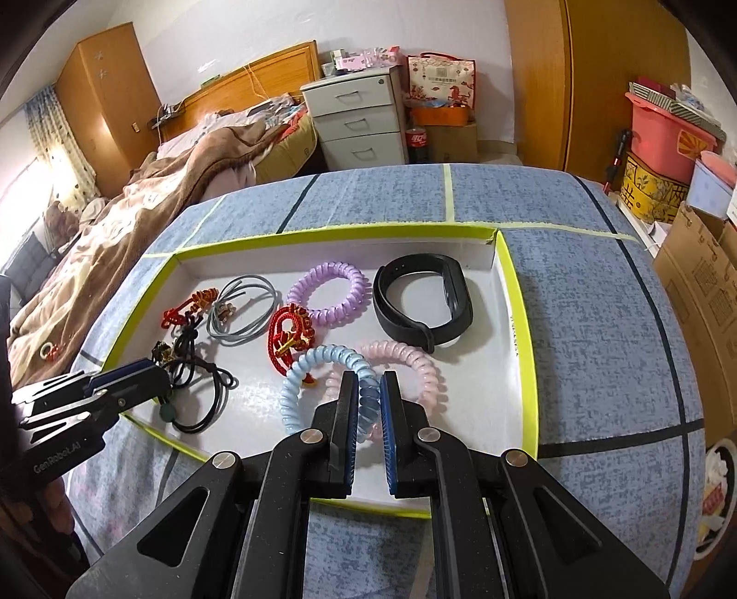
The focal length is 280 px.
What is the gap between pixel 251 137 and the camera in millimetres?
994

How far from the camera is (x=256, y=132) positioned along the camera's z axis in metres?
1.019

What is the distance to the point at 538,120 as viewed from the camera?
2.576 feet

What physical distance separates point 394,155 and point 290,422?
1307 millimetres

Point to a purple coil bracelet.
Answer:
(330, 292)

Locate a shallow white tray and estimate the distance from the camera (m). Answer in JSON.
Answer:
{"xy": [515, 295], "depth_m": 0.125}

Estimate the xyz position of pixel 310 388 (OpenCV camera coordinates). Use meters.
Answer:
(-0.030, 0.042, 0.145)

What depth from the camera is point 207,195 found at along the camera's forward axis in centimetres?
63.3

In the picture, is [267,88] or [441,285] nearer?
[441,285]

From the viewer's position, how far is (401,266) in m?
0.175

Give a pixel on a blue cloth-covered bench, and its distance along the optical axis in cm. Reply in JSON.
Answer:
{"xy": [599, 331], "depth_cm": 12.7}

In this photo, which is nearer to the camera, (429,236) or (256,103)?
(429,236)

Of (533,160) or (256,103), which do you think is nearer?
(533,160)

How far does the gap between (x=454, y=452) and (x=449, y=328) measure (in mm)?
77

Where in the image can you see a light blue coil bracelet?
(295, 392)

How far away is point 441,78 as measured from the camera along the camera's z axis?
1.019 meters

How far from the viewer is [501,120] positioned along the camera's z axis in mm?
1219

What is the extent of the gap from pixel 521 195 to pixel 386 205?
0.421ft

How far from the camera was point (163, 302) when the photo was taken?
213 millimetres

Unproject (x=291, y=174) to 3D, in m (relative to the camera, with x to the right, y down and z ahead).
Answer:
(-0.308, -0.553, 1.041)

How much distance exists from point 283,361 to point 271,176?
0.988 meters

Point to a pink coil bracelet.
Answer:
(424, 364)
